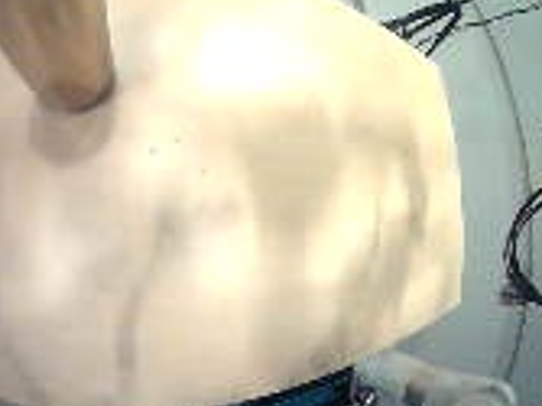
[request] Relative to the camera, is point column 274, row 34 nearer than point column 180, row 95? True or false?
[reply] false
[request] Find the depth of point column 478, row 248.
[reply] Around 0.953 meters.
[request] Which would the camera see as farther away: point column 387, row 53 or point column 475, row 287?
[reply] Point column 475, row 287, I'd say.
